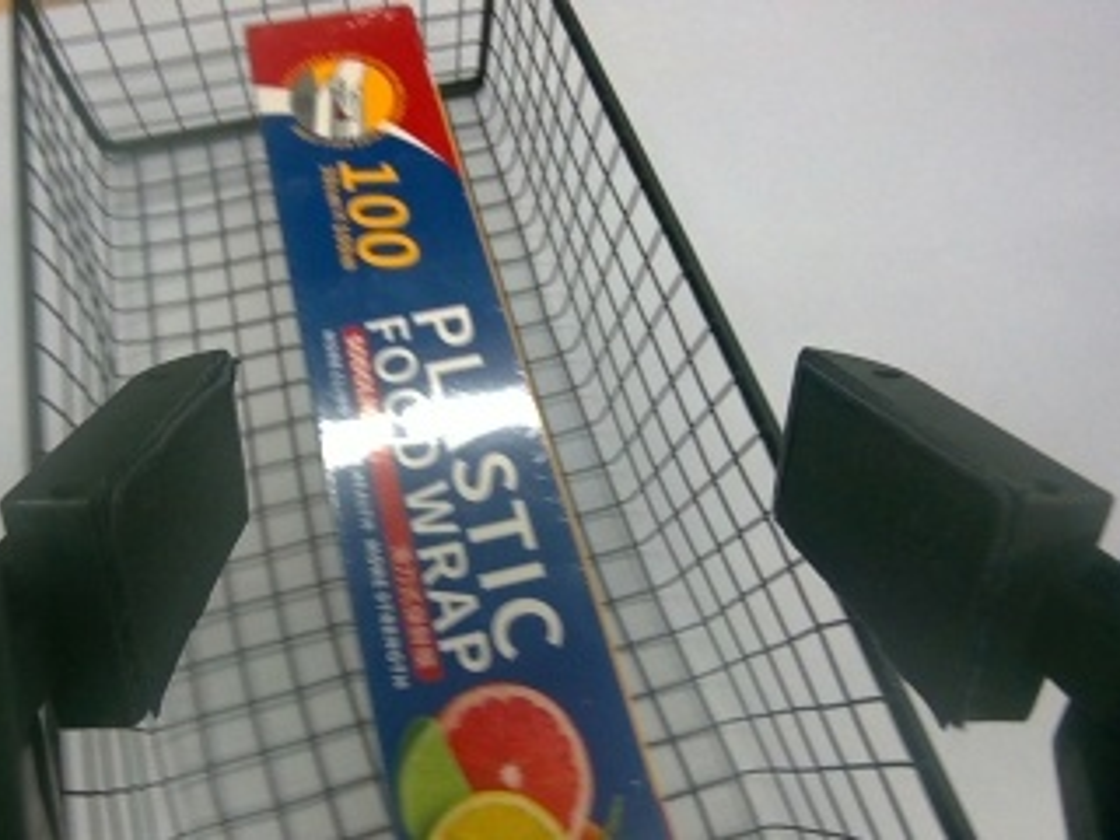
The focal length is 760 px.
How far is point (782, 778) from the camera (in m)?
0.20
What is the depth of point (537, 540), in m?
0.16
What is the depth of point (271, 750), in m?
0.20
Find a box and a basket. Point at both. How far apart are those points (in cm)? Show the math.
Box: at (509, 750), depth: about 14.6 cm
Basket: at (789, 750), depth: about 20.0 cm
Difference across the image: about 8.1 cm
Depth difference = 20.0 - 14.6 = 5.4 cm
Straight-line distance = sqrt(difference across the image^2 + depth difference^2) = sqrt(8.1^2 + 5.4^2) = 9.7 cm
